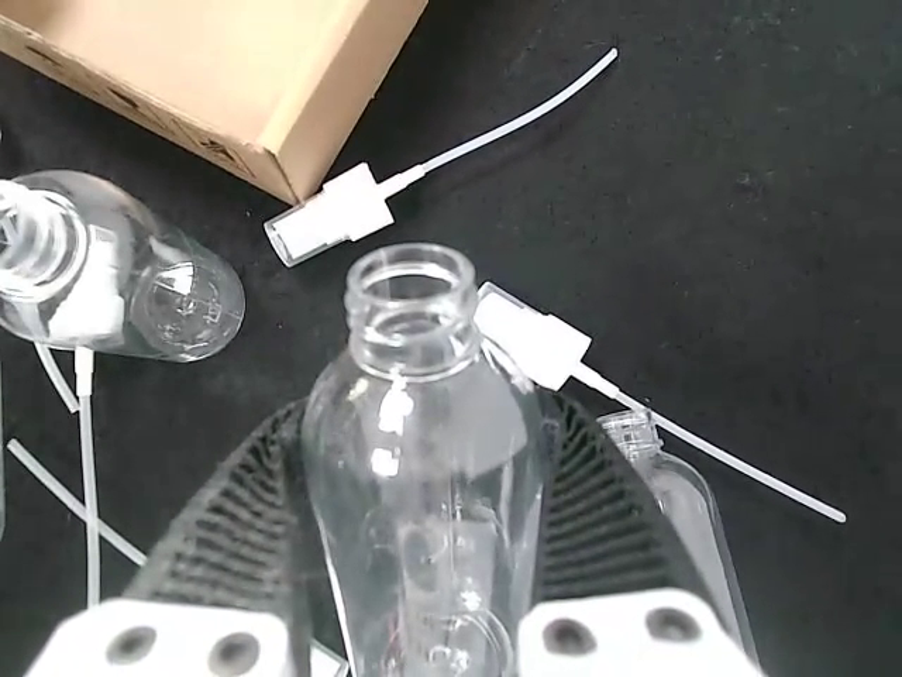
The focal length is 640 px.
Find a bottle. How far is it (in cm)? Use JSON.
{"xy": [102, 278], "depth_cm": 14.3}
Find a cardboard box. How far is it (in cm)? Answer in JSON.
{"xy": [261, 85], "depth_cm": 23.7}
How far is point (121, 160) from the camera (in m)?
0.236
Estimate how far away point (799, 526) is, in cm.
22.2
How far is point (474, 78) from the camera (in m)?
0.242
